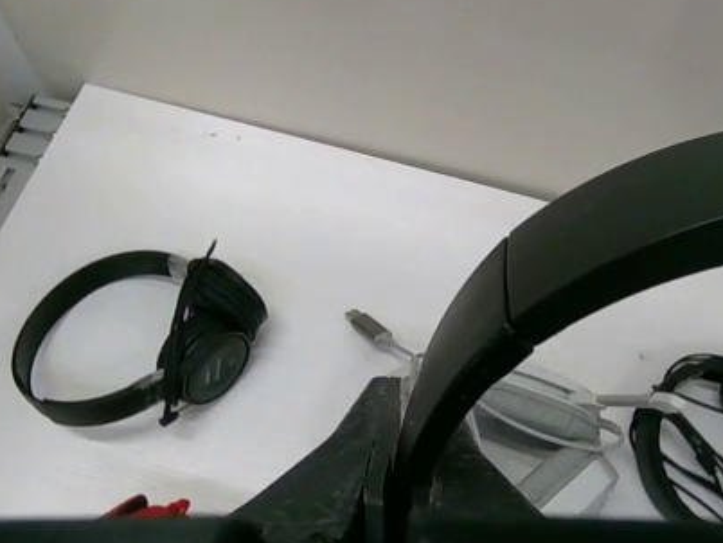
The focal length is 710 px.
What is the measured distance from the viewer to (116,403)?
19.95 inches

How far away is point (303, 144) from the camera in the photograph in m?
0.705

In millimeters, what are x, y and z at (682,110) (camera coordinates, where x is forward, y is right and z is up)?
(558, 261, 132)

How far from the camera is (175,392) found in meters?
0.522

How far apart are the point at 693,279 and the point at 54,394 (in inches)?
22.60

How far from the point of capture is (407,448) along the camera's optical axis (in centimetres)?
9.6

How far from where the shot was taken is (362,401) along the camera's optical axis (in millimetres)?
132

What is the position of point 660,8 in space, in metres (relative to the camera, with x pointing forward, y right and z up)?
(0.489, 0.211, 0.186)

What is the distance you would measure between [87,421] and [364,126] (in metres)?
0.352

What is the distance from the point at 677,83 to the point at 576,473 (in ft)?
1.024

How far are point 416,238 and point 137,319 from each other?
9.90 inches

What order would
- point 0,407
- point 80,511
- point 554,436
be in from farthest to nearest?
point 0,407 → point 80,511 → point 554,436

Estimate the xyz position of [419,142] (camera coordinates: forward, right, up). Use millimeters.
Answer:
(677, 57, 121)

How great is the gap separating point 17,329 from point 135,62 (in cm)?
26.5

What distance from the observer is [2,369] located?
1.885 ft

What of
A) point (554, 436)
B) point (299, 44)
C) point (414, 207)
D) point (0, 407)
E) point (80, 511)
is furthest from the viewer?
point (414, 207)

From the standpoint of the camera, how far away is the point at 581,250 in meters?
0.077

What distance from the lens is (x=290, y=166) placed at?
692 mm

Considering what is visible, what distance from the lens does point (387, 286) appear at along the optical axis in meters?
0.635

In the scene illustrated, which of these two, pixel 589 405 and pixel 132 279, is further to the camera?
pixel 132 279

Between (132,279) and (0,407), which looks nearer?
(0,407)

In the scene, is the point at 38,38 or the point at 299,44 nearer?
the point at 299,44

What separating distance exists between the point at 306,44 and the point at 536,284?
0.568 m
